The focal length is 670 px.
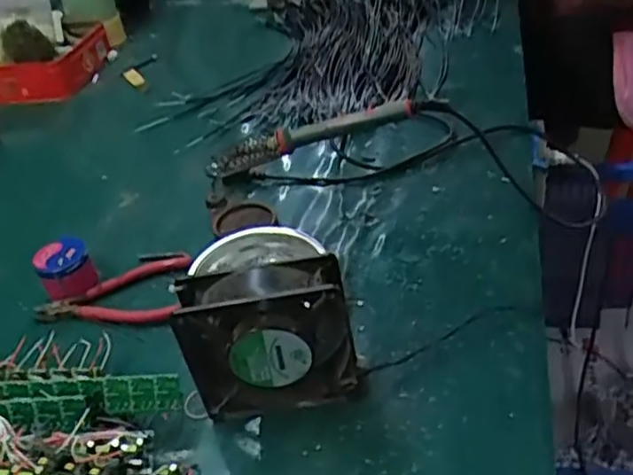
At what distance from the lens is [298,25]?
3.586 ft

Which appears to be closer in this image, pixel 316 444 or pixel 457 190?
pixel 316 444

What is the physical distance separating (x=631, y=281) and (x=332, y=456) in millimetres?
1010

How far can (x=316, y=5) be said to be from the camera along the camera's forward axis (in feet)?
3.62

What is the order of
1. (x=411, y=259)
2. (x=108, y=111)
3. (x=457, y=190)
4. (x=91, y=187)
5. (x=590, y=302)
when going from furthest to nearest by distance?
1. (x=590, y=302)
2. (x=108, y=111)
3. (x=91, y=187)
4. (x=457, y=190)
5. (x=411, y=259)

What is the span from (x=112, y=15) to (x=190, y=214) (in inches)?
23.28

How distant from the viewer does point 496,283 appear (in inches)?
22.94

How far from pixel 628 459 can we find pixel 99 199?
0.93 meters

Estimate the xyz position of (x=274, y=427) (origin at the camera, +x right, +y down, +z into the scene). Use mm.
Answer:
(-32, 146, 514)

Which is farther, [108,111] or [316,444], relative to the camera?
[108,111]

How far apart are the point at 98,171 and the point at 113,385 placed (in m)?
0.42

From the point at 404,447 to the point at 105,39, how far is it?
2.861 ft

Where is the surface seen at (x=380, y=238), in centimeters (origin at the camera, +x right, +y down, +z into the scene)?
(6.4, 0.1, 66.4)

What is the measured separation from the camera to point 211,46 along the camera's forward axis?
109.2 centimetres

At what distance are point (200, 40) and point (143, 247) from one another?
0.54 meters

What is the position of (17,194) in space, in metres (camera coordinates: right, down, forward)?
(-0.386, -0.056, 0.864)

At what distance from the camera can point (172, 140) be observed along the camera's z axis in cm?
84.5

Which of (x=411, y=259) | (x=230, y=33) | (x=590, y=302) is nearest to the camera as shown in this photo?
(x=411, y=259)

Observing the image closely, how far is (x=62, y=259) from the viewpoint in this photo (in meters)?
0.64

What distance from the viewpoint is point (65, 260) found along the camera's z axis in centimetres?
63.9

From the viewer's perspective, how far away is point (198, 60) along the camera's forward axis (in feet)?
3.50

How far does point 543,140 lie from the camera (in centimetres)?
80.5

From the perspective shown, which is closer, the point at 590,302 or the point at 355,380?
the point at 355,380
